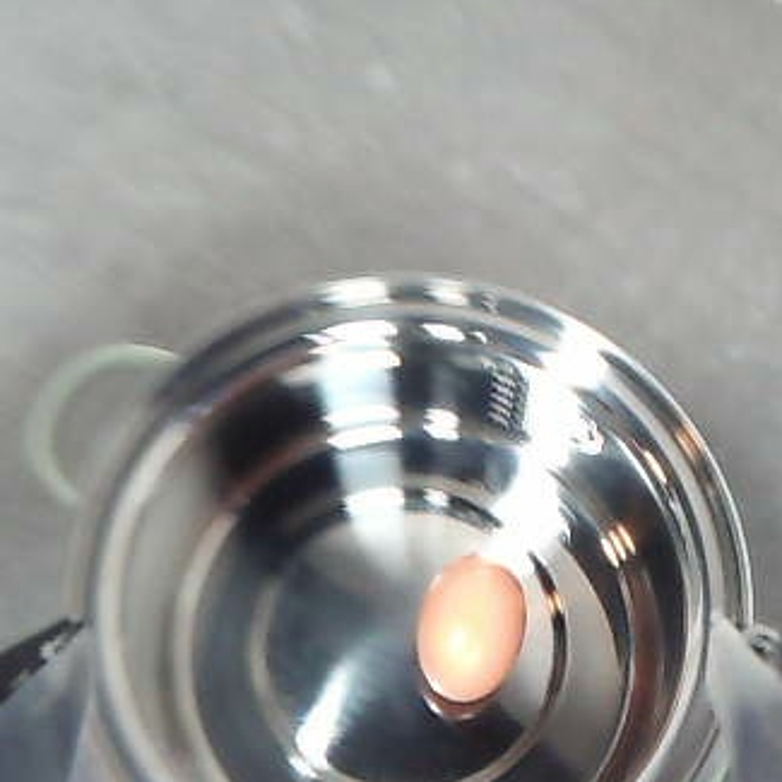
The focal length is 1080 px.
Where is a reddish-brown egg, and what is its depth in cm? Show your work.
Pixel: (475, 629)
Opposite edges: (417, 636), (523, 636)
Span in the image = 523 − 417 = 106 px
Actual span ≈ 4.0 cm
Depth = focal length × actual span / span in the image = 1080 × 4.0 / 106 = 40.8 cm
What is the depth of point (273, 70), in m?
0.621
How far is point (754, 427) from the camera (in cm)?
53.3
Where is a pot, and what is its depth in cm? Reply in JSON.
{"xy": [152, 660], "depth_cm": 38.1}
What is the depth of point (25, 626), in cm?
49.2
